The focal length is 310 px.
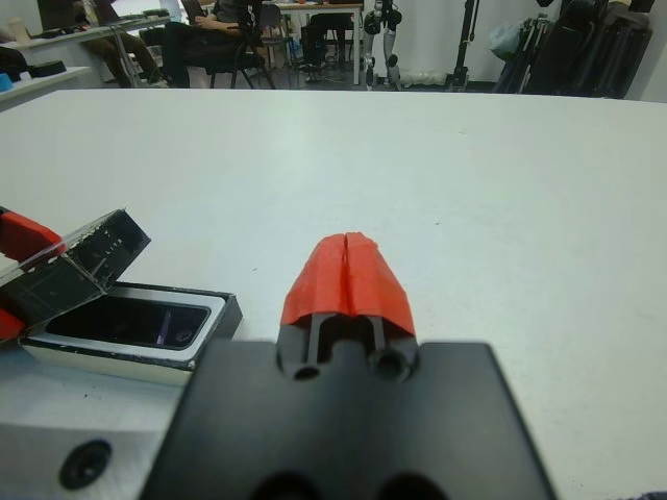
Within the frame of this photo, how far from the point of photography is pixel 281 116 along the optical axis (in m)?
0.486

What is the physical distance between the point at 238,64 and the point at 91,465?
305.4cm

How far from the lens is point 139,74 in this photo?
292.5cm

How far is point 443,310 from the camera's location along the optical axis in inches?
7.42

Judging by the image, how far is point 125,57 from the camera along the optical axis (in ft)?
9.096

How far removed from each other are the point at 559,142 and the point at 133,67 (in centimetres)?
379.5

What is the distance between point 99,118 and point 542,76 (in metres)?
2.327

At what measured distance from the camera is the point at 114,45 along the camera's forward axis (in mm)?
2731

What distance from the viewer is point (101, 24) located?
2.571 meters

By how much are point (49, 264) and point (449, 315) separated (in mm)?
203

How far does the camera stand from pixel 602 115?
45.5 cm

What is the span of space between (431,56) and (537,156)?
331.9 centimetres

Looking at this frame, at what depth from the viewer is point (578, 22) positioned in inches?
66.20

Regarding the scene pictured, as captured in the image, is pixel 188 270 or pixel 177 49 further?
pixel 177 49

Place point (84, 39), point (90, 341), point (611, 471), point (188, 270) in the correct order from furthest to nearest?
point (84, 39), point (188, 270), point (90, 341), point (611, 471)

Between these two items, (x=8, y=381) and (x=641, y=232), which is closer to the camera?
(x=8, y=381)

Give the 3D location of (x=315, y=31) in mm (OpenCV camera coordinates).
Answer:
(-303, -2543, 3304)

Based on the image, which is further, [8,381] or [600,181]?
[600,181]

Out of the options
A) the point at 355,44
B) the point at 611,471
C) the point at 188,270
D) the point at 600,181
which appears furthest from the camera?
the point at 355,44

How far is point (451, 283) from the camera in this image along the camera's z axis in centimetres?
20.5

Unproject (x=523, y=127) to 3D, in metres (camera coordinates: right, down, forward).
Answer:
(0.243, -0.192, 0.418)

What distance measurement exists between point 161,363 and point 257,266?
3.66 inches

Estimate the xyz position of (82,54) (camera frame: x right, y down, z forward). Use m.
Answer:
(-2.243, -1.850, 2.588)
